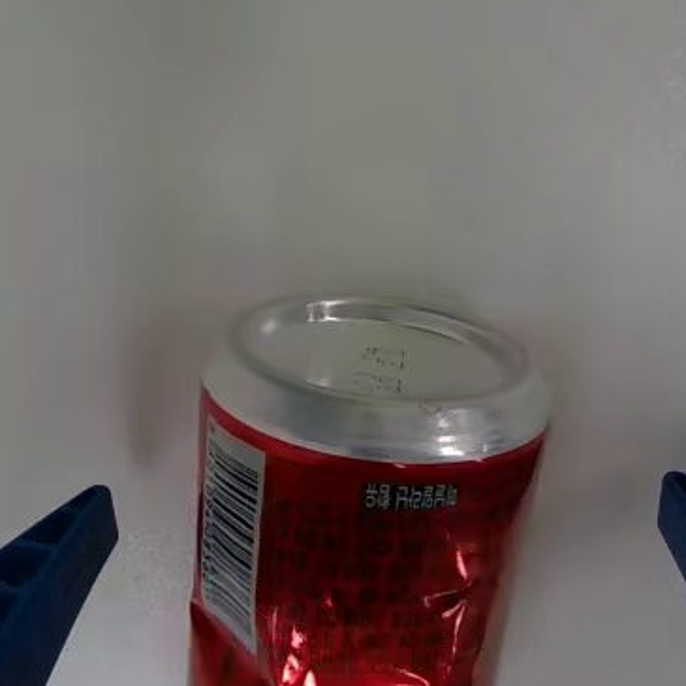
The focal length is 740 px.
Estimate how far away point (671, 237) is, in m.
0.131
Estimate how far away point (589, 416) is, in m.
0.140
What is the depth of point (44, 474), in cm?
14.9
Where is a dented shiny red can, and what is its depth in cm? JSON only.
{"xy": [348, 608], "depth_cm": 9.5}
